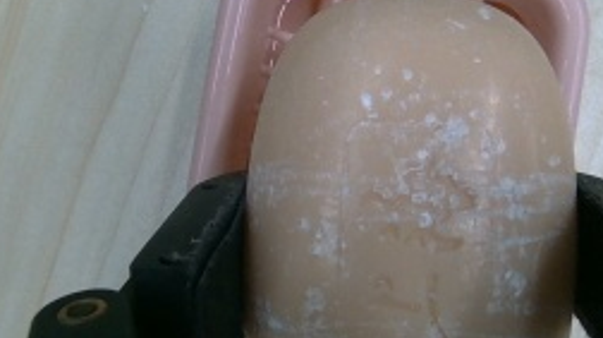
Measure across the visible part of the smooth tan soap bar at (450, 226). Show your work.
Real span ~ 5.2 cm
Edges: (247, 226), (573, 226)
Span in the image = 573 - 247 = 326 px
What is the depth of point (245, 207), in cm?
8.6
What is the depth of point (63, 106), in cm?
15.2
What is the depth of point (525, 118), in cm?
7.8
